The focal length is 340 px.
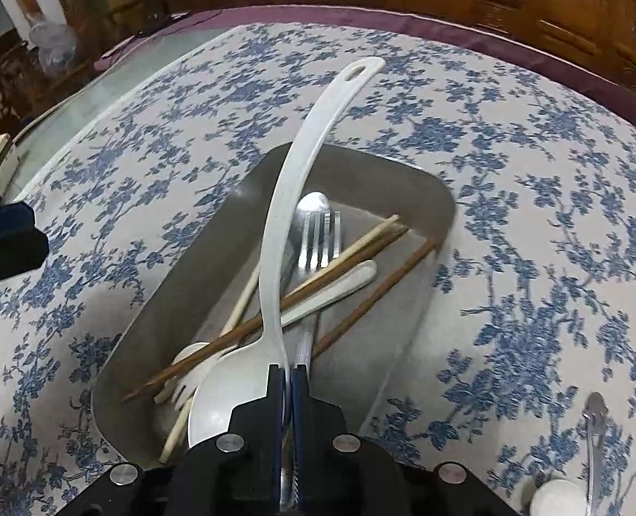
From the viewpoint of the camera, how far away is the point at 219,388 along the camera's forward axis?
0.430 ft

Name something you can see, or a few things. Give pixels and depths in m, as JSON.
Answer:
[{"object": "grey tray", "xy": [427, 208], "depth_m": 0.201}, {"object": "white ladle", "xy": [282, 229], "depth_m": 0.099}, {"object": "tablecloth", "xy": [564, 196], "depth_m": 0.240}]

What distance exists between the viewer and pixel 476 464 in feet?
0.468

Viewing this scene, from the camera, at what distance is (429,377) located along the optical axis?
17.4 cm

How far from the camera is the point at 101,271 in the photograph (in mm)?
244

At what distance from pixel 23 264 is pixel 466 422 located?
0.745ft

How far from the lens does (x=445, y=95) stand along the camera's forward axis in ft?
1.103

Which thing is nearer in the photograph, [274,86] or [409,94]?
[409,94]

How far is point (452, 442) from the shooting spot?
0.152m

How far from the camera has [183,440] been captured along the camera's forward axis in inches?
6.25

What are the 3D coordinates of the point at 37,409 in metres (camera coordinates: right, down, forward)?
(-0.217, 0.113, 0.175)

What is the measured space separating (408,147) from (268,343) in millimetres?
232

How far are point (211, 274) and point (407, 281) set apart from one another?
0.397 ft

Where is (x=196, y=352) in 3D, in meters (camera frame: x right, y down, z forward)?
(-0.065, 0.050, 0.170)

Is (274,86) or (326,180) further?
(274,86)

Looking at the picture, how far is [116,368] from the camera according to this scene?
0.143 m

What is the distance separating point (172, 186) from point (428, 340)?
253 mm

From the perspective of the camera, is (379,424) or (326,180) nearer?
(379,424)
